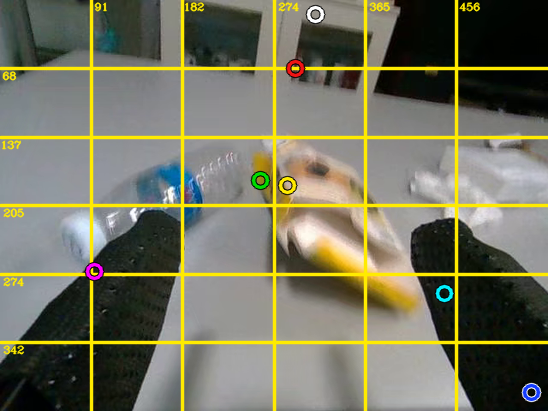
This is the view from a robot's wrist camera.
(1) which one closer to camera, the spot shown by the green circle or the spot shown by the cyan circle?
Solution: spot shown by the cyan circle
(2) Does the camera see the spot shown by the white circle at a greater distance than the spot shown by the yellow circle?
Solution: yes
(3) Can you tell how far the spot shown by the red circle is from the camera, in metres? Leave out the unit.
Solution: 1.111
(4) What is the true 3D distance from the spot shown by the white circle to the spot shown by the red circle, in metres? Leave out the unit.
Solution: 0.165
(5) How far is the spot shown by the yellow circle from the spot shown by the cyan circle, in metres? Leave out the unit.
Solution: 0.161
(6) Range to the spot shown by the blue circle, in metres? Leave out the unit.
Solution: 0.061
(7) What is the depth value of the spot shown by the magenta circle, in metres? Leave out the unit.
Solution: 0.068
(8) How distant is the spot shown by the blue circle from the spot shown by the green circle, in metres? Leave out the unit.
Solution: 0.294
